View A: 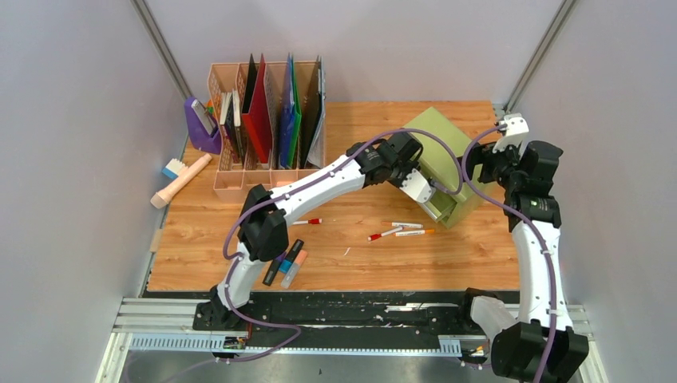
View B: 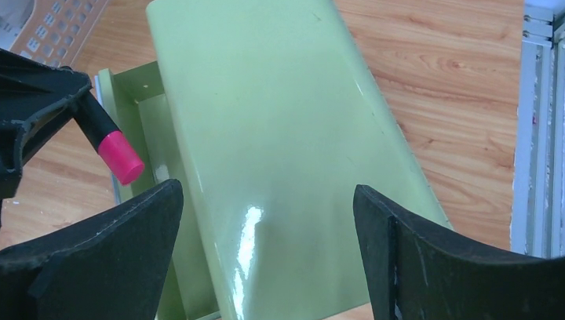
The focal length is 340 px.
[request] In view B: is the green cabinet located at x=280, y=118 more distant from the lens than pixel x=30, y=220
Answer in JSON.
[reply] {"estimate": false}
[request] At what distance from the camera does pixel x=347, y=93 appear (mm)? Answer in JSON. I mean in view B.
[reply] {"estimate_mm": 227}
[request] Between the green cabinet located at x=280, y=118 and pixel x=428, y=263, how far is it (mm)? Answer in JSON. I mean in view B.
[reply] {"estimate_mm": 168}
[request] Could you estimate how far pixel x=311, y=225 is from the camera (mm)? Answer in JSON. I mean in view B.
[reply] {"estimate_mm": 208}
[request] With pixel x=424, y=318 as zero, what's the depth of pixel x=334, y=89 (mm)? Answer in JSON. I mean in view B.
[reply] {"estimate_mm": 153}
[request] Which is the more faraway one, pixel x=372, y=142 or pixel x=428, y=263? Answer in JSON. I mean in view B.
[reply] {"estimate": "pixel x=372, y=142"}
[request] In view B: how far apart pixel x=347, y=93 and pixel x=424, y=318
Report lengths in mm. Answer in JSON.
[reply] {"estimate_mm": 172}
